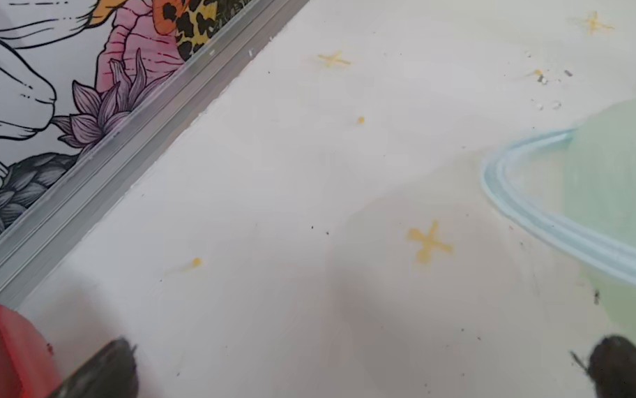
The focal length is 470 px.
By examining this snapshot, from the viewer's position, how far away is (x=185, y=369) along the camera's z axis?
210mm

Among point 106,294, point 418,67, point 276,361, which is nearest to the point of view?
point 276,361

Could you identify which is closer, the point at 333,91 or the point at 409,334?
the point at 409,334

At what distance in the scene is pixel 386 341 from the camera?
0.683 feet

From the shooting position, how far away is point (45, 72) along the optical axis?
27.2 centimetres

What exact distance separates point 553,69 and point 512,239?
12.8cm

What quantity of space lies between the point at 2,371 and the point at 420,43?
25.9 centimetres

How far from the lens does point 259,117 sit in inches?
10.85

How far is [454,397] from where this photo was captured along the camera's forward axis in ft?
0.640

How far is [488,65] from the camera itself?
0.951ft

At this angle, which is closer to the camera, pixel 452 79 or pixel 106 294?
pixel 106 294

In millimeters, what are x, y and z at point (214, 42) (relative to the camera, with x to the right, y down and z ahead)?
(-81, -118, 370)

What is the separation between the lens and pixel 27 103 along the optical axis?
0.889 feet

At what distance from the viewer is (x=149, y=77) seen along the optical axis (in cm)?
34.2

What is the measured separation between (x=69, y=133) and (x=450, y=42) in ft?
0.813

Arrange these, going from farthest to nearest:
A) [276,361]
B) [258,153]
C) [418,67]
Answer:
[418,67] > [258,153] > [276,361]

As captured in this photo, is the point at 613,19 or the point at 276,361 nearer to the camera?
the point at 276,361

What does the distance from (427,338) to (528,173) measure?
0.101 m

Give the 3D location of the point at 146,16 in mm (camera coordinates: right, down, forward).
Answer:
(-115, -117, 316)

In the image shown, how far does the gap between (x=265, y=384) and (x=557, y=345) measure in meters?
0.120

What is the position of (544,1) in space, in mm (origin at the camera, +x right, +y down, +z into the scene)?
(174, -141, 324)

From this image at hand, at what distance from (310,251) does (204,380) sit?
0.063 meters

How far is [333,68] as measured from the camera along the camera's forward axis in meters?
0.294
